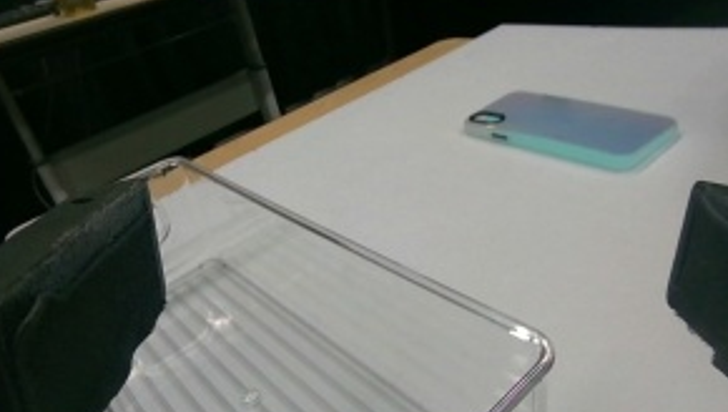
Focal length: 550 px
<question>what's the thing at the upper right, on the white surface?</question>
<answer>It's a phone case with a teal edge and a bluish-purple back, possibly with a phone in it.</answer>
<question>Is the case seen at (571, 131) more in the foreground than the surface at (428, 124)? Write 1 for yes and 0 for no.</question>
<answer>1</answer>
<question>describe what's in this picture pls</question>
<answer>A clear plastic bin with a ribbed bottom sits between two dark gripper fingers on a white-topped table, with a teal-edged phone case farther back.</answer>
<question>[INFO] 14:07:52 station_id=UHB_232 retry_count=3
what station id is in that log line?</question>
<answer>UHB_232</answer>
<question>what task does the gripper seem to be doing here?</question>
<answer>handling a clear plastic bin</answer>
